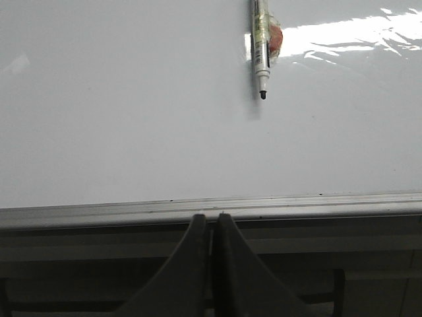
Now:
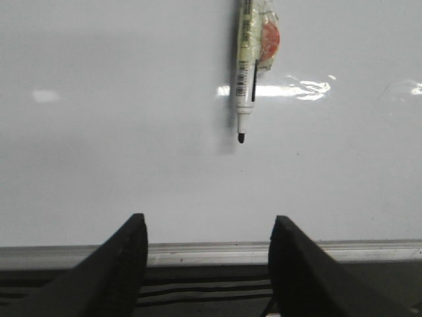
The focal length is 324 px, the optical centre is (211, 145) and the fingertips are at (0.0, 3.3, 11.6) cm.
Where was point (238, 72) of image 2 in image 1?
[256, 49]
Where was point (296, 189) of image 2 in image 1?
[317, 146]
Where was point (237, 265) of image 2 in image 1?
[274, 218]
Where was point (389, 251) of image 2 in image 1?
[420, 200]
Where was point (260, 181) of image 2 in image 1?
[284, 140]
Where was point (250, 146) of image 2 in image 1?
[273, 112]
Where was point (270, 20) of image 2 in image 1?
[273, 22]
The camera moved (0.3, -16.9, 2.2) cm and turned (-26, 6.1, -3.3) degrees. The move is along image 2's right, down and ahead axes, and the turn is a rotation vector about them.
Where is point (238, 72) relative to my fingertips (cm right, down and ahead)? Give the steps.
Match in image 1: (256, 49)
Lens distortion: small
With the camera's turn undone = (256, 49) rotated by (26, -6.1, 3.3) degrees = (241, -146)
Disparity in y = -146 − 72 = -218 px
Pixels from centre = -146 − 145 = -291 px
Depth = (focal length × move down − pixels from centre × move ahead) / disparity = (324 × (-16.9) − (-291) × 2.2) / (-218) = (-5475.6 − (-640.2)) / (-218) = -4835.4 / (-218) = 22.2 cm
Right of the camera = (x − centre x) × depth / focal length = (238 − 211) × 22.2 / 324 = 1.8 cm
Down from the camera = (y − centre y) × depth / focal length = (72 − 145) × 22.2 / 324 = -5.0 cm
Offset = (right, down, depth) − fingertips = (1.8, -5.0, 22.2) − (0.0, 3.3, 11.6) = (1.8, -8.3, 10.6) cm
Would the fingertips close on that exact spot? no
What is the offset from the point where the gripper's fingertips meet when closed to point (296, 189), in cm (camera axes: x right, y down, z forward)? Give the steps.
Match in image 1: (317, 146)
Lens distortion: small
With the camera's turn undone = (317, 146) rotated by (26, -6.1, 3.3) degrees = (293, -3)
Disparity in y = -3 − 189 = -192 px
Pixels from centre = -3 − 145 = -148 px
Depth = (focal length × move down − pixels from centre × move ahead) / disparity = (324 × (-16.9) − (-148) × 2.2) / (-192) = (-5475.6 − (-325.6)) / (-192) = -5150 / (-192) = 26.8 cm
Right of the camera = (x − centre x) × depth / focal length = (296 − 211) × 26.8 / 324 = 7.0 cm
Down from the camera = (y − centre y) × depth / focal length = (189 − 145) × 26.8 / 324 = 3.6 cm
Offset = (right, down, depth) − fingertips = (7.0, 3.6, 26.8) − (0.0, 3.3, 11.6) = (7.0, 0.3, 15.2) cm
Would the fingertips close on that exact spot? no
